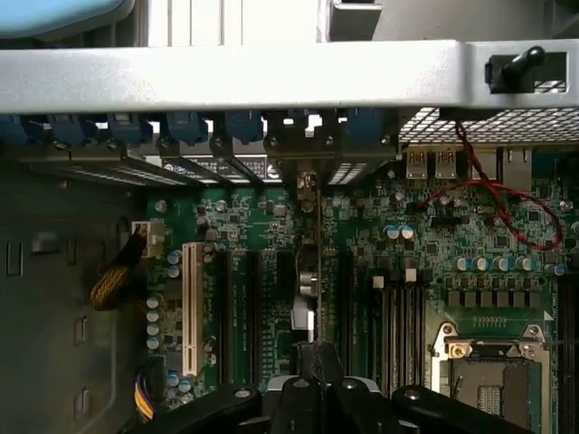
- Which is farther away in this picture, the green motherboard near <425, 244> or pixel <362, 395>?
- the green motherboard near <425, 244>
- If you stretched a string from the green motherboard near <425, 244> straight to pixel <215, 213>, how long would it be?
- I'd say 14.3 centimetres.
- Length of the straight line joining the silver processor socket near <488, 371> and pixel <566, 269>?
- That's roughly 8.4 centimetres.
